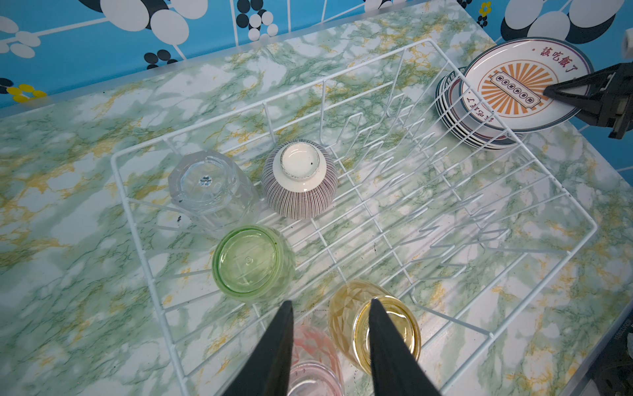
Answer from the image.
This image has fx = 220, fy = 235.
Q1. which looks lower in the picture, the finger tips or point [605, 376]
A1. point [605, 376]

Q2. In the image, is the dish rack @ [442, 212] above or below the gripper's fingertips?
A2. above

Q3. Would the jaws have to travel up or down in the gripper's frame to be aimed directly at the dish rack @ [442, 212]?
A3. down

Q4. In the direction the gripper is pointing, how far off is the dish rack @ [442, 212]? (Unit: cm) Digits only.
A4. 25.3

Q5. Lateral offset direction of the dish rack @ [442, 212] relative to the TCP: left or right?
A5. right

